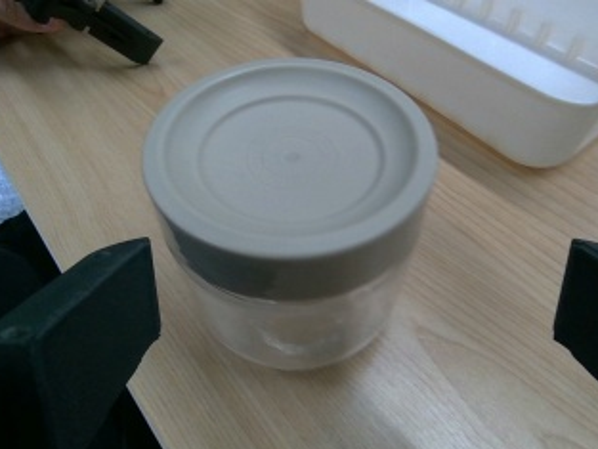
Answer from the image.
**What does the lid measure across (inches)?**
Approx. 2.8 inches

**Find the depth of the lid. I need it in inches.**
Approx. 4.6 inches

